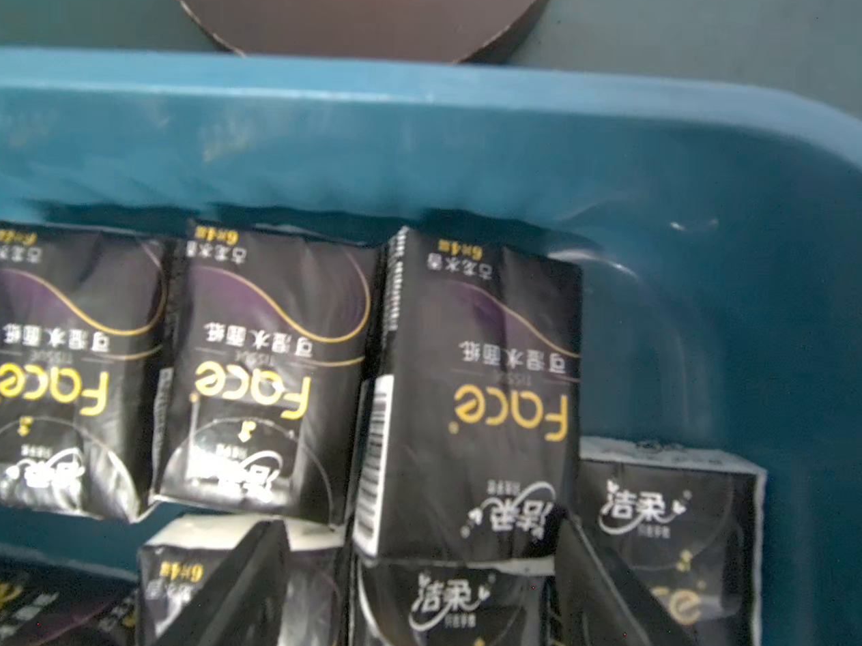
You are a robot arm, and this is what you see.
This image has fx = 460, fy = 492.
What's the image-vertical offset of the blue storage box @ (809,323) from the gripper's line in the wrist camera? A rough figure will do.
up 4 centimeters

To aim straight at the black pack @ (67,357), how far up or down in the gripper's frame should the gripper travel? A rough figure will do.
up 3 centimeters

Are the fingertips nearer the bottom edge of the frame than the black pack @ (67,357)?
yes

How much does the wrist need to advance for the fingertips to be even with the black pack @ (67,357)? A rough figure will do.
2 centimeters

